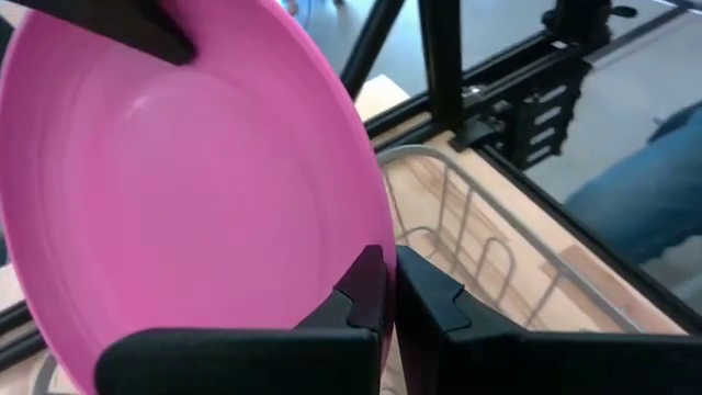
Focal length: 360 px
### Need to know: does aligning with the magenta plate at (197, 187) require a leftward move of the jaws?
yes

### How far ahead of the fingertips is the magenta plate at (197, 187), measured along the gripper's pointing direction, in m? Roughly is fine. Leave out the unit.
0.05

